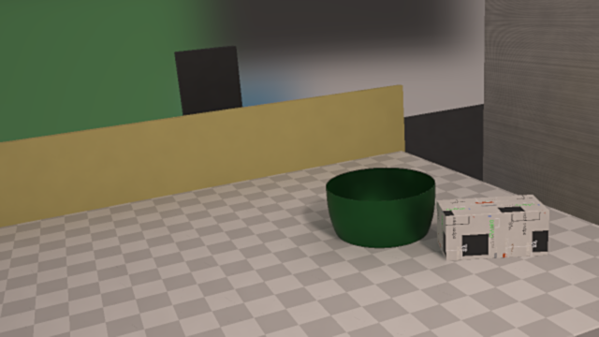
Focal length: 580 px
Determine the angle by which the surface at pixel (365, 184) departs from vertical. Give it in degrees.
~4°
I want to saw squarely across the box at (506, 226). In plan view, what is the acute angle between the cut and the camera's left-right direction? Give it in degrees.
~87°
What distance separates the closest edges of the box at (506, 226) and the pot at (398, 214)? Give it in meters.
~0.017m
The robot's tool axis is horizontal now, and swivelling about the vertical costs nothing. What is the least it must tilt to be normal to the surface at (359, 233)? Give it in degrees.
~12°
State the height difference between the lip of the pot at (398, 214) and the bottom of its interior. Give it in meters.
~0.093m
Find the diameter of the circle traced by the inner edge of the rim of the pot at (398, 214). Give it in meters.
~0.212m
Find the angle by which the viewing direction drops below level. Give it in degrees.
~16°
